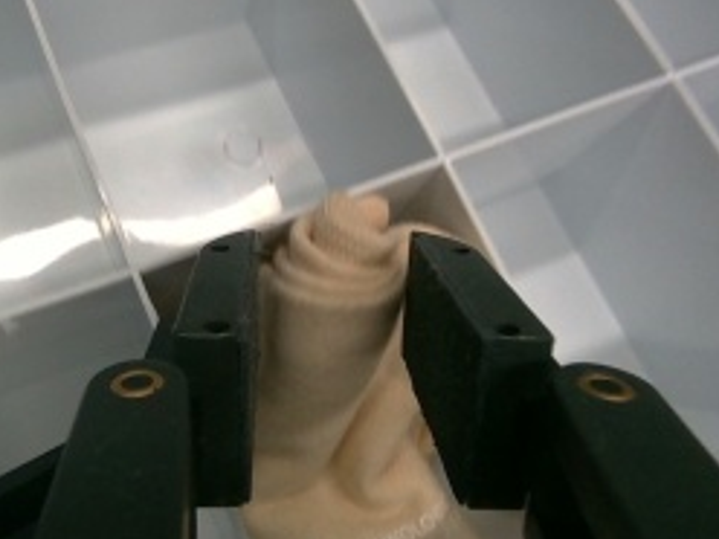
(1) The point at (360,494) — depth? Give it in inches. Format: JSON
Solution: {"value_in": 4.7}
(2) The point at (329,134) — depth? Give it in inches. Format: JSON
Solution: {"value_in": 6.3}
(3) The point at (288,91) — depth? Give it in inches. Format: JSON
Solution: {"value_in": 6.9}
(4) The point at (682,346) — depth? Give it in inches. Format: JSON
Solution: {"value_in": 6.7}
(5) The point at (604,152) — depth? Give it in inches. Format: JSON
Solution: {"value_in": 6.7}
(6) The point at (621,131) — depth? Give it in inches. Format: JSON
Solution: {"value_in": 6.4}
